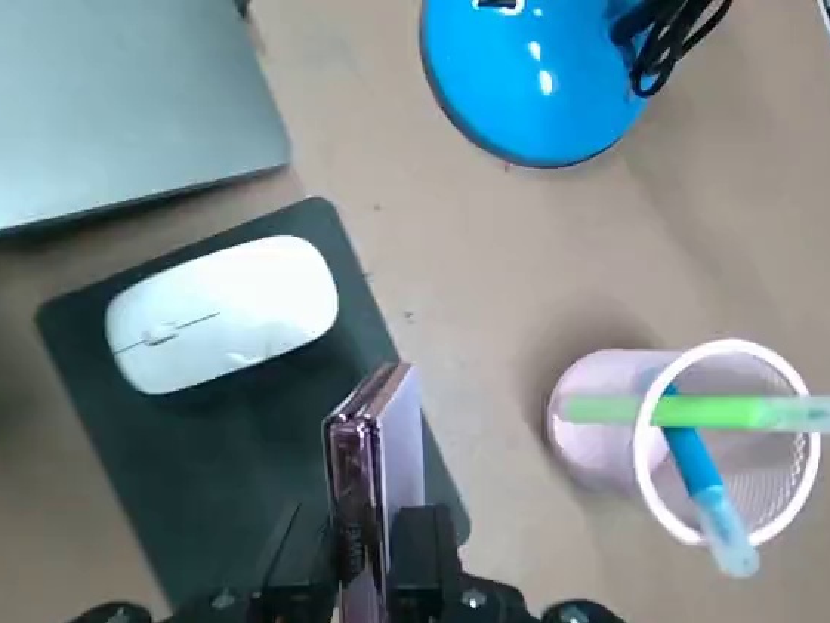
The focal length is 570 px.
Q1. gripper aperture needed for the white mouse? (in m) Number only.
A1. 0.056

Q2. How far away from the viewer does the grey laptop sit? (in m) Number only.
A2. 0.238

Q3. Estimate the true distance between the grey laptop @ <70, 107> and the white mouse @ <244, 304>. (in m) Number only.
A3. 0.108

Q4. Of the white mouse and the phone, which lies nearer to the camera?
A4. phone

Q5. What's the depth of the blue lamp in this frame? (in m) Number only.
A5. 0.314

